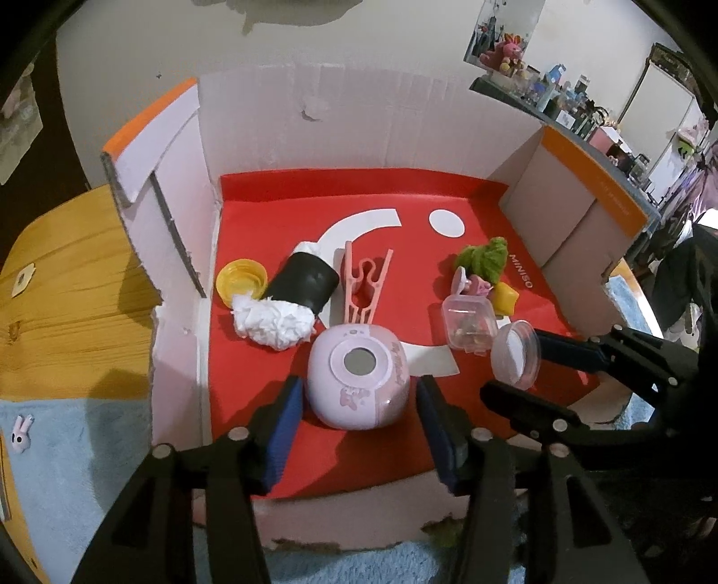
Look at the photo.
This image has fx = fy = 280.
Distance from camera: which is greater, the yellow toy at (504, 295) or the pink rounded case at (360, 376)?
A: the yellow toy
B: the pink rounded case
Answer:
A
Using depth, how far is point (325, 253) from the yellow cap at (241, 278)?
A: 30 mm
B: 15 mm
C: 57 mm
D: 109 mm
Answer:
C
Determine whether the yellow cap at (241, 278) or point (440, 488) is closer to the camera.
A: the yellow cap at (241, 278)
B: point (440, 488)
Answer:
B
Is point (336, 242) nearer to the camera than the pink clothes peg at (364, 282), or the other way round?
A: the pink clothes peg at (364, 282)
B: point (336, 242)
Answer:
A
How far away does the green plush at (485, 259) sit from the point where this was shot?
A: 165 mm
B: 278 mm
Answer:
A
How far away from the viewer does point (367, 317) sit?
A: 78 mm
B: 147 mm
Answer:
B
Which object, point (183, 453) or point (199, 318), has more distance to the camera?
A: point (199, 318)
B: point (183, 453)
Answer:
A
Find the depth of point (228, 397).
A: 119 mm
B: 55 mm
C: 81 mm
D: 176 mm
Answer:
A
